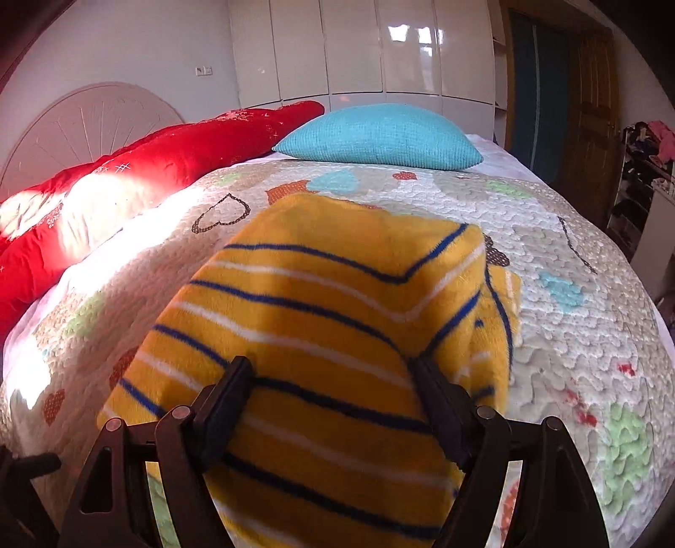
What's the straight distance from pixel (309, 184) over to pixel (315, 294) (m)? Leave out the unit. 0.345
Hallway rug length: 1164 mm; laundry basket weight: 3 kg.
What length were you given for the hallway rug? 1164 mm
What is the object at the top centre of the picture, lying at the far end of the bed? It is a turquoise pillow.
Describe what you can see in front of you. A yellow striped cloth lies on a bed with a patterned quilt, with a pillow and a bundle of red bedding further back and cupboards behind.
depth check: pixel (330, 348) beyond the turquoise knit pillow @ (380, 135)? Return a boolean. False
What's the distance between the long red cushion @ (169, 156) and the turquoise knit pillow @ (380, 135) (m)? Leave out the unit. 0.489
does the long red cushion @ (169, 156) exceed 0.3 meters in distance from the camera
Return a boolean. True
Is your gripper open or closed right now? It is open.
